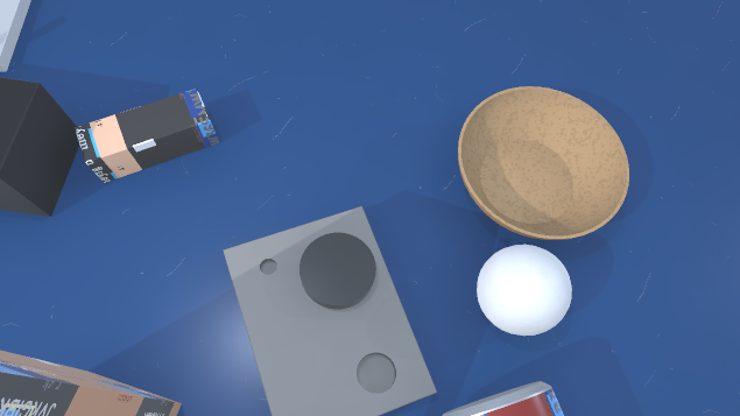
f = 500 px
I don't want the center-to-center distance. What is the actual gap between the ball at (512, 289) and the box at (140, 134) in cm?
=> 21 centimeters
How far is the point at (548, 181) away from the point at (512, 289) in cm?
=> 12 centimeters
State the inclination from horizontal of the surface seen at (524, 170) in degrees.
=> 0°
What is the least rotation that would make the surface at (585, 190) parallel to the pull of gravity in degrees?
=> 44°
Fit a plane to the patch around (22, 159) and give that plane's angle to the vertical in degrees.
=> 0°
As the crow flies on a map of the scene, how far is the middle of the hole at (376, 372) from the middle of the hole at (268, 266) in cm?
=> 10 centimeters
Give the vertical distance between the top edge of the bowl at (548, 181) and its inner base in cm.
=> 3 centimeters
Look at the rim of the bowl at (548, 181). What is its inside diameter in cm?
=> 11 centimeters
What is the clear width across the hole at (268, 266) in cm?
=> 1 centimeter
